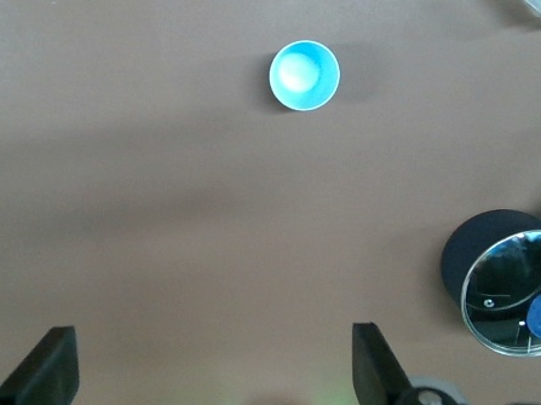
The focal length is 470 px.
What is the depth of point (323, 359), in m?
0.694
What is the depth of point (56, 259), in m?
0.660
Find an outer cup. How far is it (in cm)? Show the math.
Location: (305, 74)
Edges: (270, 76), (339, 76)
Apparent size = 339 - 270 = 69 px
Physical size: about 8.1 cm
Depth = focal length * physical size / apparent size = 470 * 8.1 / 69 = 55.2 cm
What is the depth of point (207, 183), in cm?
63.4
